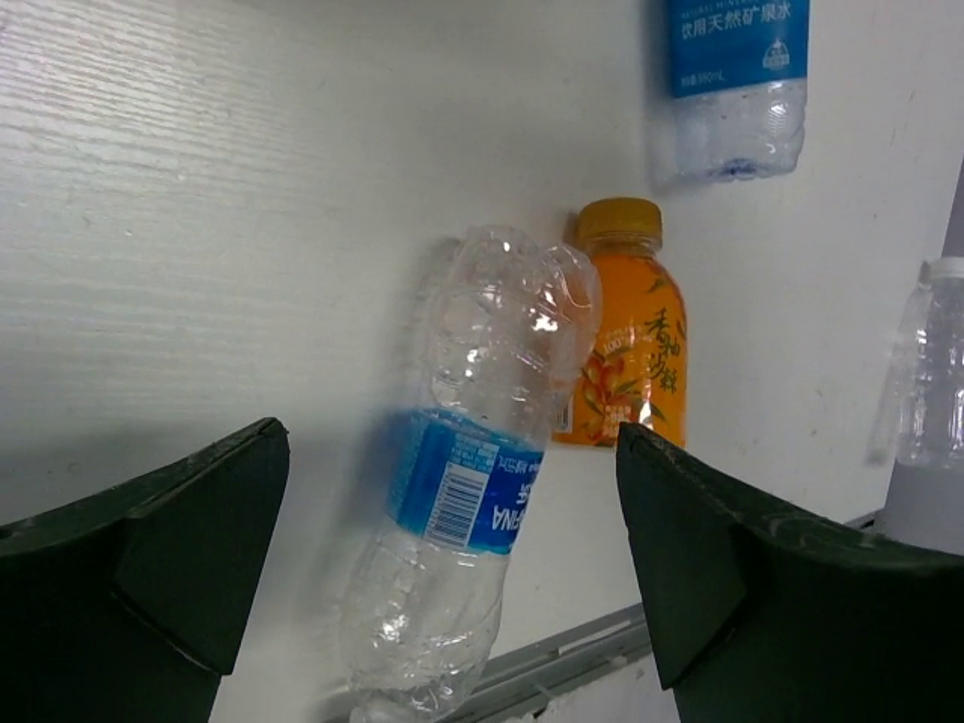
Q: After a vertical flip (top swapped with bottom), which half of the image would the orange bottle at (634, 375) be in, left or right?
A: right
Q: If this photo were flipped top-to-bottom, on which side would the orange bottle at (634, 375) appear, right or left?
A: right
